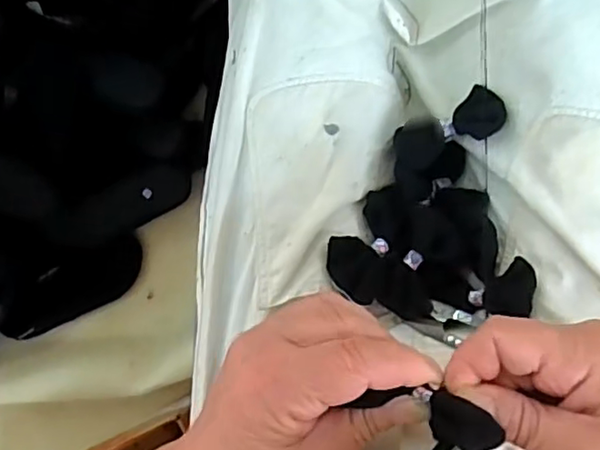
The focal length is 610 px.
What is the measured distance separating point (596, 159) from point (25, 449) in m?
0.91

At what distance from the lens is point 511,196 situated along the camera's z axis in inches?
15.34

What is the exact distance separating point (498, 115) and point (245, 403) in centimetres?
24.8

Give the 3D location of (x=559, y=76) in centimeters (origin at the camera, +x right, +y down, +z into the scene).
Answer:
(15.9, -9.1, 37.2)

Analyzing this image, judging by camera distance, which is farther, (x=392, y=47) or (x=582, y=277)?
(x=392, y=47)

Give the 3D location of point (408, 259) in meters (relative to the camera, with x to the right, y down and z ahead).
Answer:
(0.070, 0.022, 0.389)

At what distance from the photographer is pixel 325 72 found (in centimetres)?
41.3

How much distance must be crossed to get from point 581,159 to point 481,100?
0.247ft

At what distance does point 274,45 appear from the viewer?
41.4 cm

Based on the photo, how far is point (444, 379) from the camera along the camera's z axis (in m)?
0.27

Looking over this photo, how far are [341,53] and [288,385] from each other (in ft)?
0.84

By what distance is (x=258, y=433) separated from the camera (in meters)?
0.24

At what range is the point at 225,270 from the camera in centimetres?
42.0

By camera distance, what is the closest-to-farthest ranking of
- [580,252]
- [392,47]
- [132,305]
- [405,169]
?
[580,252] → [405,169] → [392,47] → [132,305]

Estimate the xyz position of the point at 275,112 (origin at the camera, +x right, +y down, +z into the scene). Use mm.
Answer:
(-16, -76, 412)

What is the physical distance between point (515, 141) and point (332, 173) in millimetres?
119

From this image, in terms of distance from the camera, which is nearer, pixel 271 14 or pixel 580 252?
pixel 580 252

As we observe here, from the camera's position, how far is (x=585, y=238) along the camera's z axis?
36.0 cm

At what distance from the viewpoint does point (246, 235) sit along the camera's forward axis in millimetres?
414

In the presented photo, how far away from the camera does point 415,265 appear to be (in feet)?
1.28

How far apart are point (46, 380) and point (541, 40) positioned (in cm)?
77.3

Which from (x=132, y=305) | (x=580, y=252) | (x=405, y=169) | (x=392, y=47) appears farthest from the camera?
(x=132, y=305)

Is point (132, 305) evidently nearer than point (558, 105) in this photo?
No
